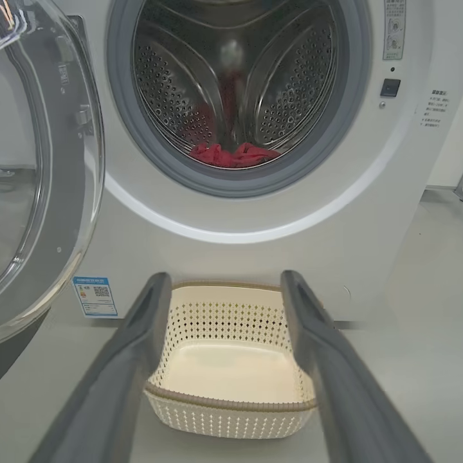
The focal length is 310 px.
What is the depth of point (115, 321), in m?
0.594
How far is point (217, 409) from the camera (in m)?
0.374
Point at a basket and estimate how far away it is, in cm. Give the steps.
Position in the image: (230, 390)
Opposite edges: (227, 437), (238, 285)
Apparent size = sqrt((238 - 227)^2 + (437 - 285)^2) = 152 px
Real size: about 22.4 cm
Depth = focal length * real size / apparent size = 310 * 22.4 / 152 = 45.7 cm
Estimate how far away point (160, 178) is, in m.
0.449
